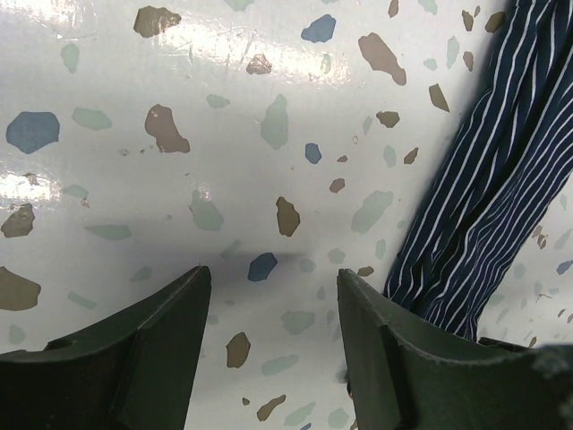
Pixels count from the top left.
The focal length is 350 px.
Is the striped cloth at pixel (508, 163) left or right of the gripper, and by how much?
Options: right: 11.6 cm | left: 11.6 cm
right: 11.6 cm
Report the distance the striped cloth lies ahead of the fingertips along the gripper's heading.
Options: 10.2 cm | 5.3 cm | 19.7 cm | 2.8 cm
5.3 cm
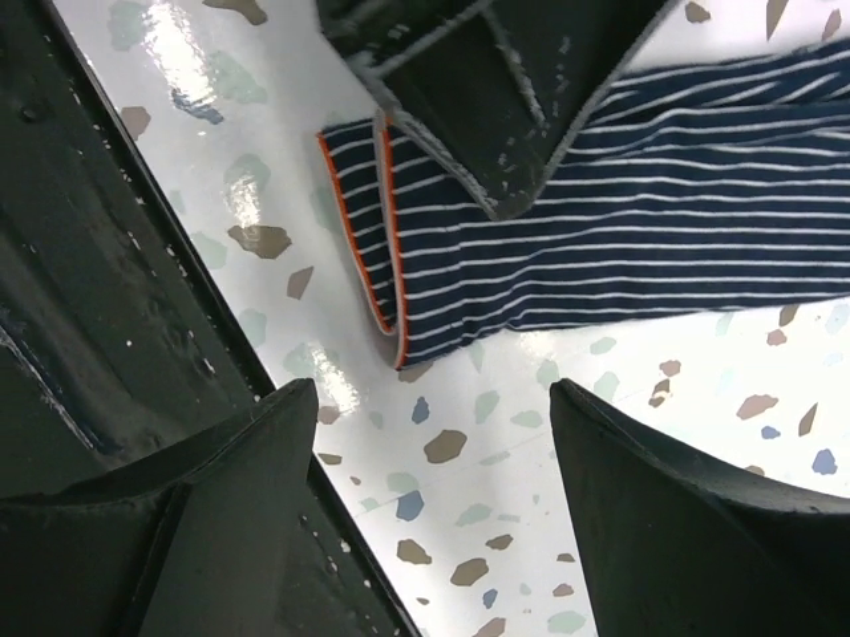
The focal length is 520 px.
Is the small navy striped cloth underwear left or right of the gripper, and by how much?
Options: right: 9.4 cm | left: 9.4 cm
right: 9.4 cm
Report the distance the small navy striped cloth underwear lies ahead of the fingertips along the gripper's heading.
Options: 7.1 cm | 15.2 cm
7.1 cm
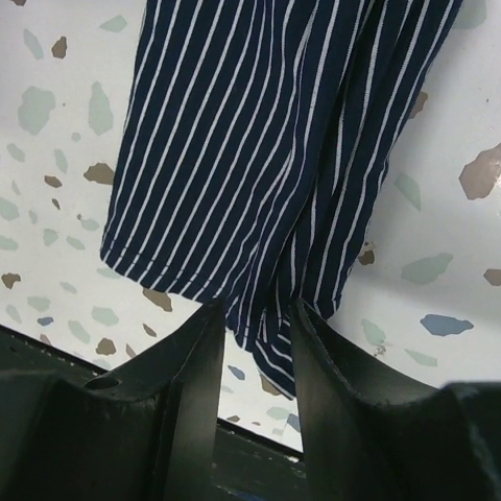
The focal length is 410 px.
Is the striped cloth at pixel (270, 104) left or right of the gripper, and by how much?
right: 0.5 cm
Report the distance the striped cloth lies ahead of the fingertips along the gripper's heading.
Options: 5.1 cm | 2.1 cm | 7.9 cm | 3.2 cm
5.1 cm
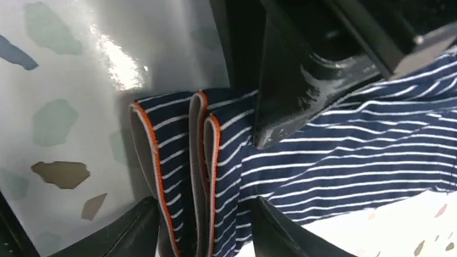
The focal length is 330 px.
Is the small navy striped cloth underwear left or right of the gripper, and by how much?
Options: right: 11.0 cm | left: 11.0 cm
right: 11.0 cm
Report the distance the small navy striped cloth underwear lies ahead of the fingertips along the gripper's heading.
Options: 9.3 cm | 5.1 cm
5.1 cm
